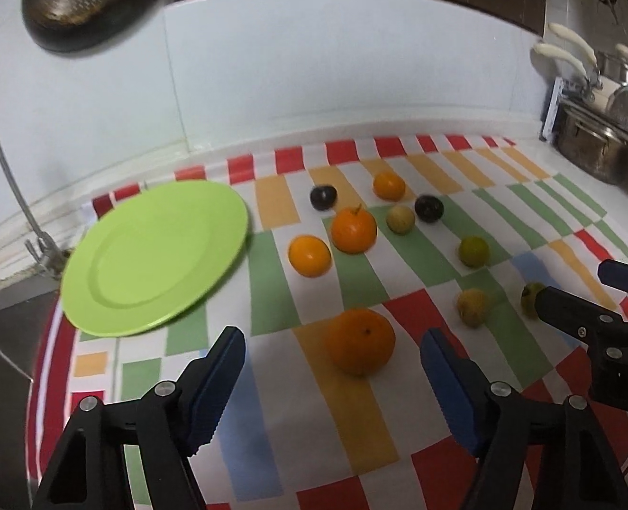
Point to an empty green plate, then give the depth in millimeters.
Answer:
(155, 259), 256 millimeters

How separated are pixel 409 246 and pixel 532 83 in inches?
20.62

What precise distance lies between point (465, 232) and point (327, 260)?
0.150 metres

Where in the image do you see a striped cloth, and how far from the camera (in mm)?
[374,492], 117 mm

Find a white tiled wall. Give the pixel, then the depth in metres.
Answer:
[335,75], 0.335 metres

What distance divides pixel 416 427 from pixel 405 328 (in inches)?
2.83

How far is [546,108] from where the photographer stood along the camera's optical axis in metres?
0.451

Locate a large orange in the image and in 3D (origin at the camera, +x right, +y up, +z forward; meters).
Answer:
(359, 340), at (0.025, -0.048, 0.157)

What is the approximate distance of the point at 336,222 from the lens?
241 mm

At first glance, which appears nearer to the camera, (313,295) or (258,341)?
(258,341)

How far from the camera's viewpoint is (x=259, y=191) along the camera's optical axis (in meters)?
0.337

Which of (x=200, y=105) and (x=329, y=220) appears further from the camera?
(x=200, y=105)

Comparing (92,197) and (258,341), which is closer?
(258,341)

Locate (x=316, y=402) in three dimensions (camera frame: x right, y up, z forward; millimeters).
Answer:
(0, -89, 160)

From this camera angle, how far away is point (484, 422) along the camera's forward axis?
5.9cm

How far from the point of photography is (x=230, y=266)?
0.249 m

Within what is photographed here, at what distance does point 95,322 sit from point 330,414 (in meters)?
0.198

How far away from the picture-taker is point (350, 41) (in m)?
0.305

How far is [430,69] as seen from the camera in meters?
0.355

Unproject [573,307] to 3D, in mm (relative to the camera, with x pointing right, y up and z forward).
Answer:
(116, -24, 91)

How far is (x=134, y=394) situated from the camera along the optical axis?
0.162 metres
